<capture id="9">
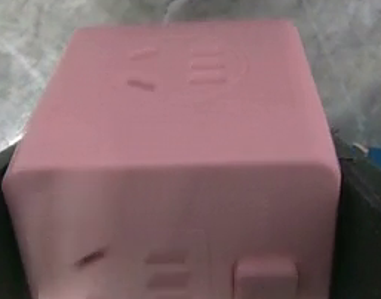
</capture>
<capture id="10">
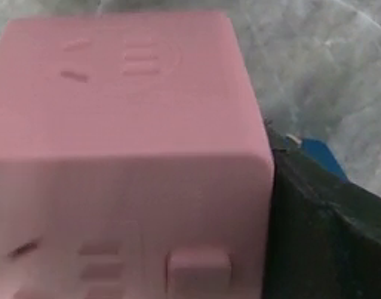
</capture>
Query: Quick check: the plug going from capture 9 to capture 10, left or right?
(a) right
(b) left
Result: b
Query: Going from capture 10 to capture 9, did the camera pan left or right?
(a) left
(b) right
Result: a
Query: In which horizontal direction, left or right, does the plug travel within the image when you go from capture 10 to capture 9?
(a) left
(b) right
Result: b
